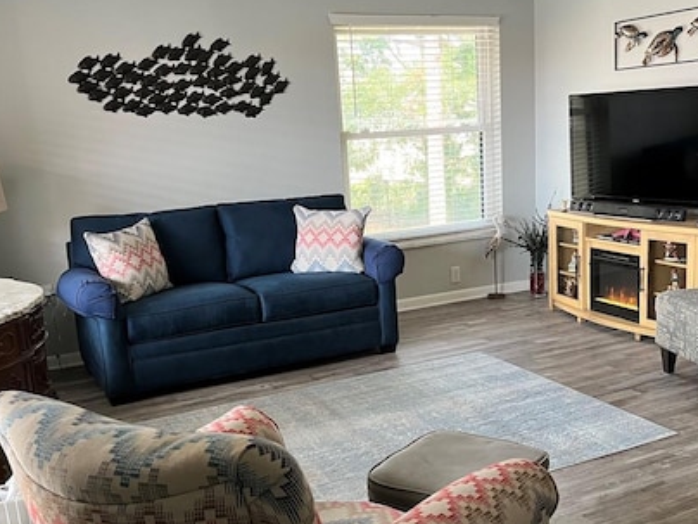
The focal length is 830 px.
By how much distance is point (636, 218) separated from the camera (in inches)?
197

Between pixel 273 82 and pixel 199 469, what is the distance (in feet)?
15.3

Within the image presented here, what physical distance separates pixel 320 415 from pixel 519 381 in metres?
1.09

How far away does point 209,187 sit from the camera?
543 centimetres

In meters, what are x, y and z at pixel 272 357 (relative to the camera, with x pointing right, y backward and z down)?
(-0.43, -4.68, 0.54)

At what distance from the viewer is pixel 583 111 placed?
5531 mm

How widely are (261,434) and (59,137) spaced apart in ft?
12.4

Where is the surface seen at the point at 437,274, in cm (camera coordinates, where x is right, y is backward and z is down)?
(67, -621, 9)

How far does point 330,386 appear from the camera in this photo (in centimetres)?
444

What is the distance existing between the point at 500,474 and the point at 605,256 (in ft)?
12.5

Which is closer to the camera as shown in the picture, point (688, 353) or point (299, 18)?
point (688, 353)

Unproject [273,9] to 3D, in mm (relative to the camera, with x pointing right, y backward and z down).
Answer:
(-476, -5465, -1617)

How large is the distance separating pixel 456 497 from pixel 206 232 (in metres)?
3.69

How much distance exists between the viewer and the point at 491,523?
5.22 feet

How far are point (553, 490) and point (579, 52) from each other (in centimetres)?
474

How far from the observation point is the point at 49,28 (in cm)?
495

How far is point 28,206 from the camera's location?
4995 millimetres

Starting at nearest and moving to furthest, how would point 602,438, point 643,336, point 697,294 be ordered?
point 602,438 < point 697,294 < point 643,336

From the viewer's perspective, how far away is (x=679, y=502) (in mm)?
2841

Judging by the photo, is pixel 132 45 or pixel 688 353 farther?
pixel 132 45

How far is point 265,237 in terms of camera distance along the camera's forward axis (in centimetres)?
517

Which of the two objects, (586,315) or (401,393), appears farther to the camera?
(586,315)

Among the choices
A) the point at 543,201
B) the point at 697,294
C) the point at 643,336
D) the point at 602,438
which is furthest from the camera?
the point at 543,201
